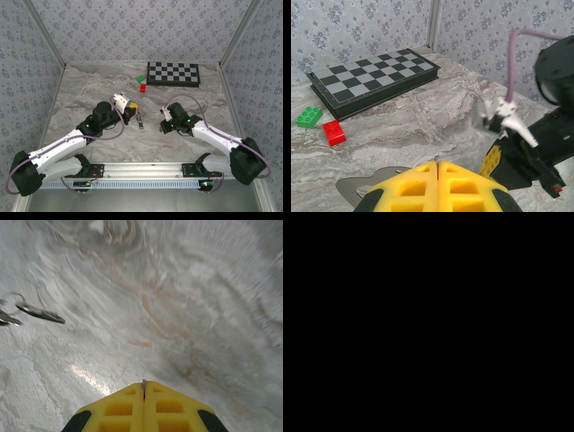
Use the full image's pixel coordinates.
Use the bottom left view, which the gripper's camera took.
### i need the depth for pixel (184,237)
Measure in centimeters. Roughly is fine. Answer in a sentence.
Seen from the camera, pixel (184,237) lies at a depth of 17 centimetres.

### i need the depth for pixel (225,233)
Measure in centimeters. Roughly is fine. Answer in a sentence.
Seen from the camera, pixel (225,233) lies at a depth of 16 centimetres.

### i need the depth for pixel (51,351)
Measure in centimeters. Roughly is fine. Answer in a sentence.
Seen from the camera, pixel (51,351) lies at a depth of 20 centimetres.

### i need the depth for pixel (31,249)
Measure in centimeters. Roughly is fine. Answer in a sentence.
Seen from the camera, pixel (31,249) lies at a depth of 22 centimetres.

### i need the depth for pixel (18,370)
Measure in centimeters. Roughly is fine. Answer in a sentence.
Seen from the camera, pixel (18,370) lies at a depth of 21 centimetres.

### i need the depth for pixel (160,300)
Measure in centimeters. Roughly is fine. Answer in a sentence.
Seen from the camera, pixel (160,300) lies at a depth of 17 centimetres.

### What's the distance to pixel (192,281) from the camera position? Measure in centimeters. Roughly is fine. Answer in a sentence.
The distance from the camera to pixel (192,281) is 17 centimetres.

